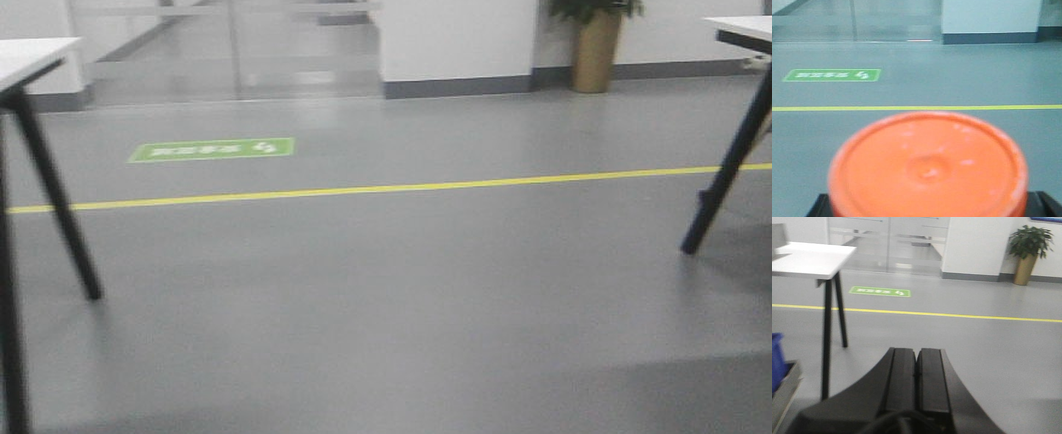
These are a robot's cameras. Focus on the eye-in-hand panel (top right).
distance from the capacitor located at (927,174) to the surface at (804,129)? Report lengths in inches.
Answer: 86.5 in
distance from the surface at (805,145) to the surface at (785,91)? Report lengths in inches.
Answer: 33.1 in
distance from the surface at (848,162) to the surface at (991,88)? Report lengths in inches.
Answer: 103.4 in
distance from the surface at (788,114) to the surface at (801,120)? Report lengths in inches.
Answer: 5.1 in
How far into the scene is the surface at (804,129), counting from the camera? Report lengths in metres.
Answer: 2.175 m
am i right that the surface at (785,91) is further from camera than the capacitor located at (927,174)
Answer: Yes
